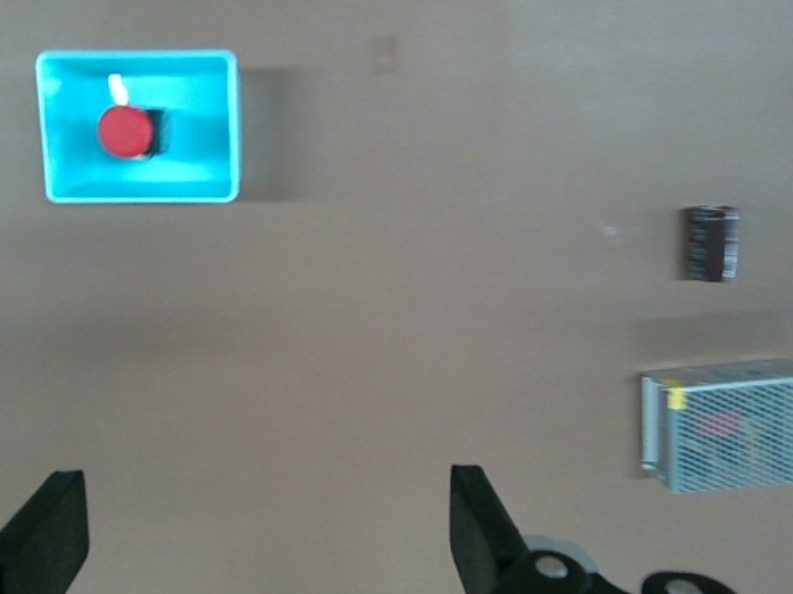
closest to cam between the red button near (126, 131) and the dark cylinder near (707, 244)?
the red button
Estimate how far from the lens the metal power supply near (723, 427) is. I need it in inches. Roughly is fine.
approx. 21 inches
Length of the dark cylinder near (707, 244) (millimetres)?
approx. 64 millimetres
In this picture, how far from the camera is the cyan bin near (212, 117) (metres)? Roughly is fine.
approx. 0.52 metres
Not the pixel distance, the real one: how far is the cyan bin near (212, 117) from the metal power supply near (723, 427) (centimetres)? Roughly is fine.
approx. 51 centimetres
